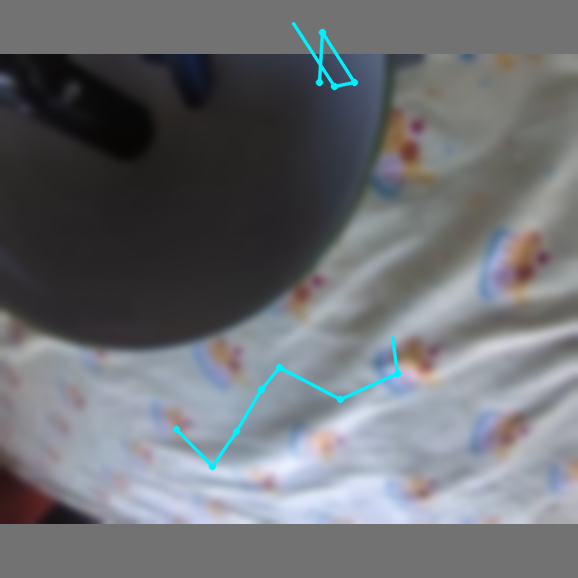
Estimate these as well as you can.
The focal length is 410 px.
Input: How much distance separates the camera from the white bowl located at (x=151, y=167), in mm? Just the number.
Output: 120
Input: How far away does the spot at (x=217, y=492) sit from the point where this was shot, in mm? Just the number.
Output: 328
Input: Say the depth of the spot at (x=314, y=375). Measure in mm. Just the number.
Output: 239
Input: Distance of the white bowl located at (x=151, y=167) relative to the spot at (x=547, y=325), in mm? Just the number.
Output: 198
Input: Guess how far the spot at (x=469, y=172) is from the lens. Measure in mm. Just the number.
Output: 169
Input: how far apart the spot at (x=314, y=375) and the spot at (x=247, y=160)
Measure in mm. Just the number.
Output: 159
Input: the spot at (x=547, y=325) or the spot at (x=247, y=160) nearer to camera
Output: spot at (x=247, y=160)
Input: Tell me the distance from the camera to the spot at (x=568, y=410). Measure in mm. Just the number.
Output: 201
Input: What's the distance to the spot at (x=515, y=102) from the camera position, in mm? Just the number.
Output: 149
